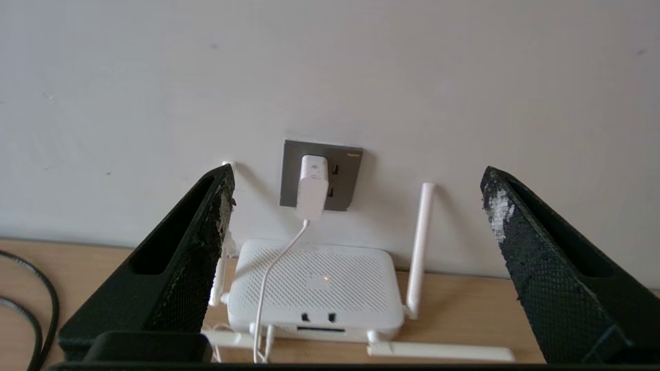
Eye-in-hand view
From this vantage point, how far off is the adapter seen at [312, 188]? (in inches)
13.8 inches
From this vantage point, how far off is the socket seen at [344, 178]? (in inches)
15.1 inches
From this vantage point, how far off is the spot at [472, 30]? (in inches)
11.5 inches
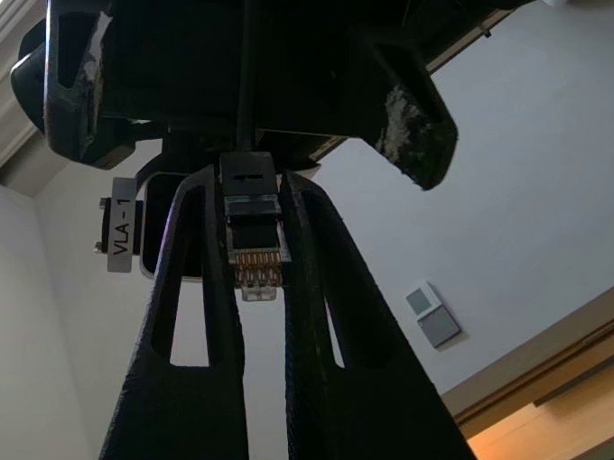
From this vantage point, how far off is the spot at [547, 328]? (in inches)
62.5 inches
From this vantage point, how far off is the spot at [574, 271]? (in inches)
63.7 inches
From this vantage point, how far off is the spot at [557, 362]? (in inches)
63.8 inches
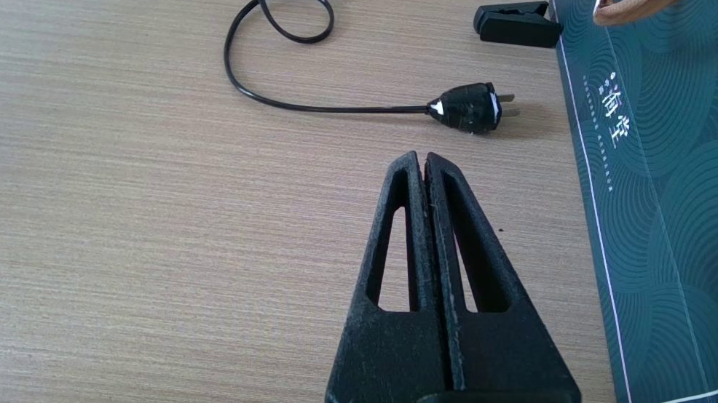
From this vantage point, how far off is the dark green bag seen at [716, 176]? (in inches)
5.9 inches
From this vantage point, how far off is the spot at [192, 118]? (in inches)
10.0 inches
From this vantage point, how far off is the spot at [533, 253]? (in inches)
8.3 inches
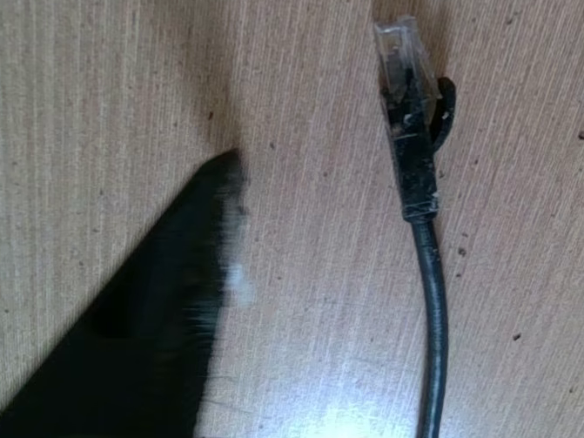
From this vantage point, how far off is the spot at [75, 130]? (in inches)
5.1 inches
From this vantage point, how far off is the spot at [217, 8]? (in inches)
4.5 inches
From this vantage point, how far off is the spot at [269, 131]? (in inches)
4.9 inches
